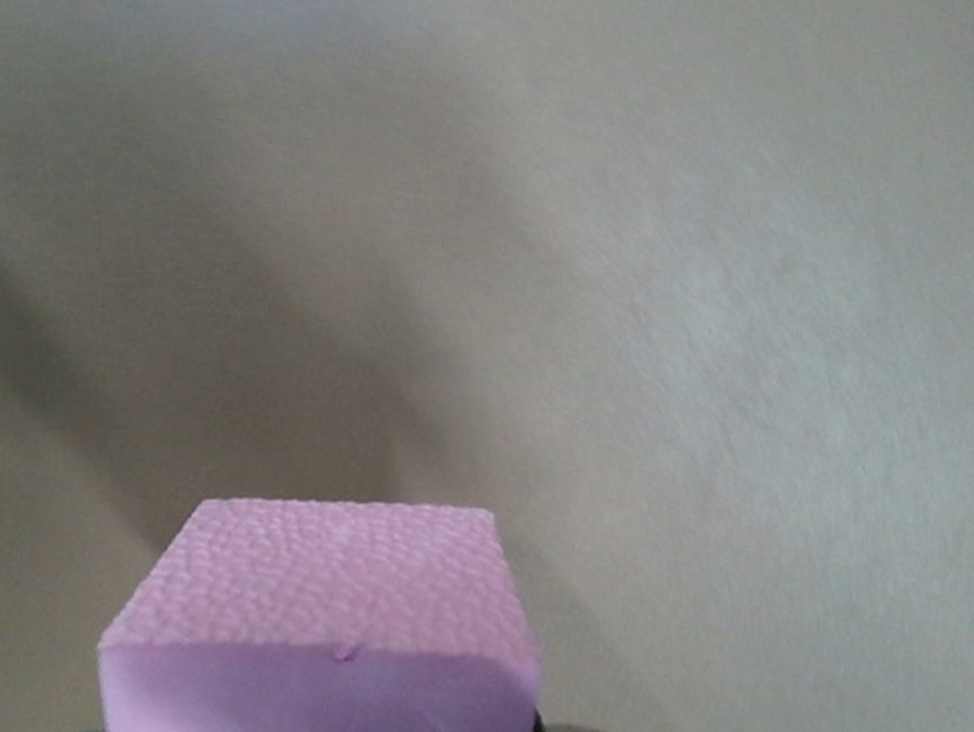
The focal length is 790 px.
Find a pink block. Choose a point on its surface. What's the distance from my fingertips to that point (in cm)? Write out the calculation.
Where the fingertips would meet: pixel (340, 677), depth: about 16.4 cm
Pink block: pixel (320, 667), depth: about 10.9 cm
Ahead = object depth - fingertip depth = 10.9 - 16.4 = -5.5 cm
Right of the fingertips: about 0.1 cm
Down from the fingertips: about -2.1 cm
Distance = sqrt(ahead^2 + right^2 + down^2) = sqrt((-5.5)^2 + 0.1^2 + (-2.1)^2) = 5.9 cm
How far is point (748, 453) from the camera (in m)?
0.20
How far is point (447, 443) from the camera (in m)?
0.21
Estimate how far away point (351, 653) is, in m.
0.11
